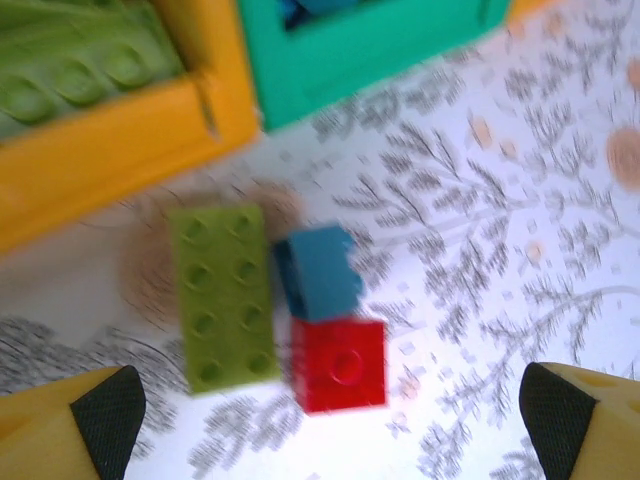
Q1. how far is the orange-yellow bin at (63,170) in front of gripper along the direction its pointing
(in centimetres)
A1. approx. 3.7 cm

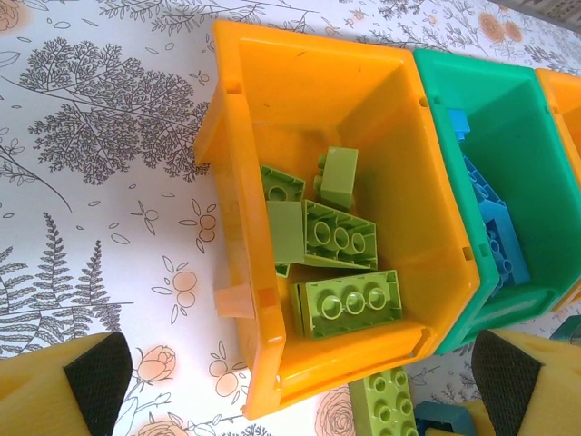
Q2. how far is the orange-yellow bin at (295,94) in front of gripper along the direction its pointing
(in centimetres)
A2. approx. 15.3 cm

